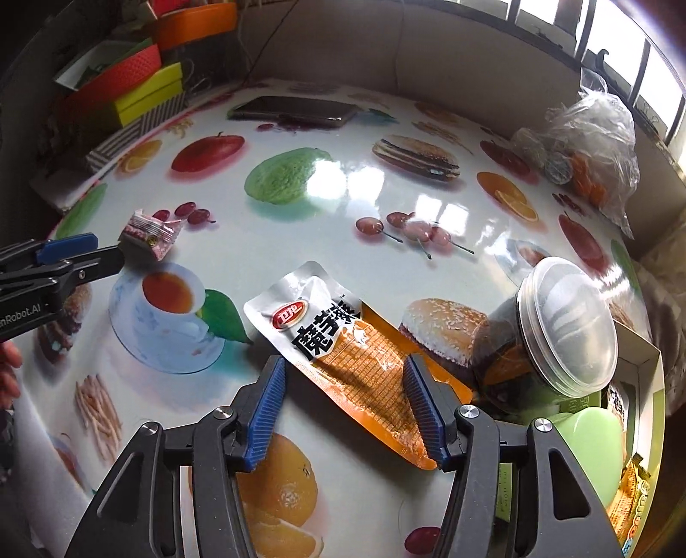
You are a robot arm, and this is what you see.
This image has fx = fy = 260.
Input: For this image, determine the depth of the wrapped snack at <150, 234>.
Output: around 146 mm
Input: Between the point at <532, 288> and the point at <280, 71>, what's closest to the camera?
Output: the point at <532, 288>
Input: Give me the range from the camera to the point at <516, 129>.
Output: around 333 mm
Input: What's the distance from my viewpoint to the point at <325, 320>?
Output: around 131 mm
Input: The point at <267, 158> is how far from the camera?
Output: around 220 mm
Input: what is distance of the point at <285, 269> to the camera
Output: around 156 mm
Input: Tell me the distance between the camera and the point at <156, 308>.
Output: around 136 mm
